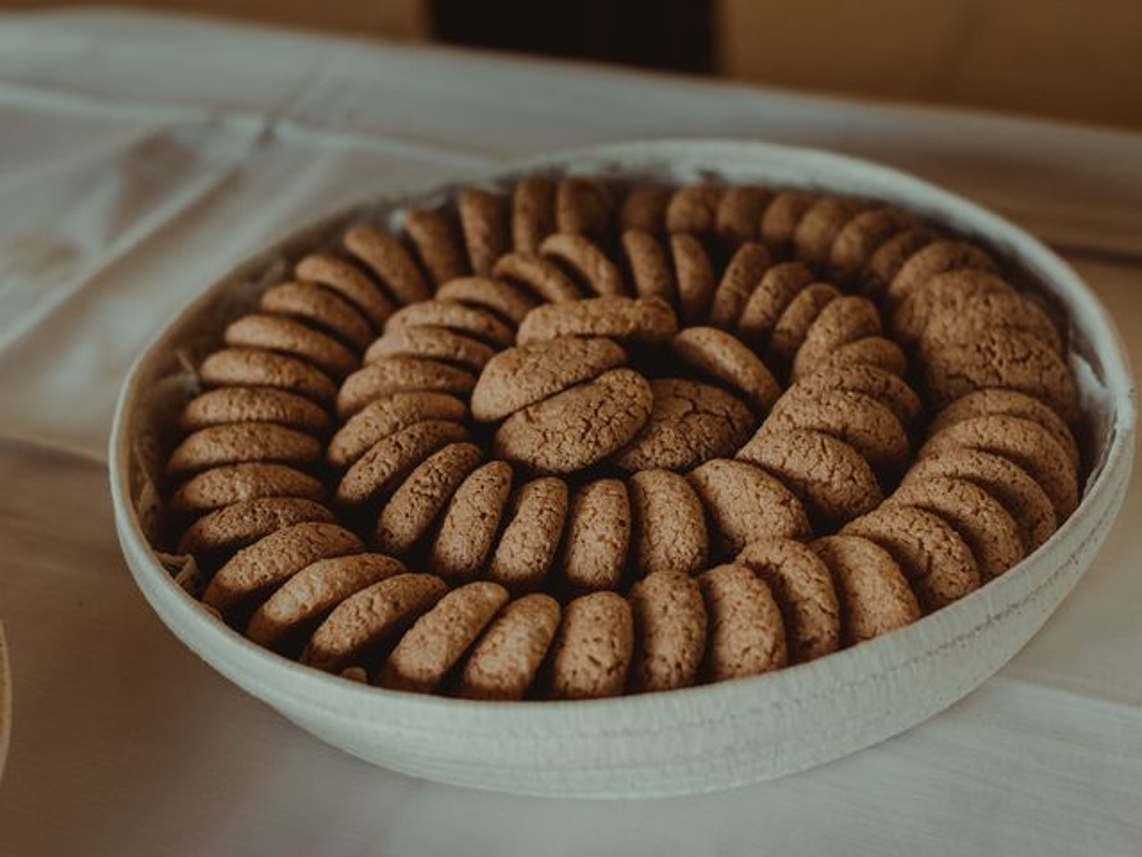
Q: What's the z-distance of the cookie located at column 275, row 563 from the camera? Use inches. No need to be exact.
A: 23 inches, roughly.
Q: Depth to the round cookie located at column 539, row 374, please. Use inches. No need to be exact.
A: 24 inches from the camera.
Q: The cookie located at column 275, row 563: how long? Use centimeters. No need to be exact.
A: It measures roughly 5 centimeters.
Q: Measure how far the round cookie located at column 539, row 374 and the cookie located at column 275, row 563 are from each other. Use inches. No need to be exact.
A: It's about 4 inches.
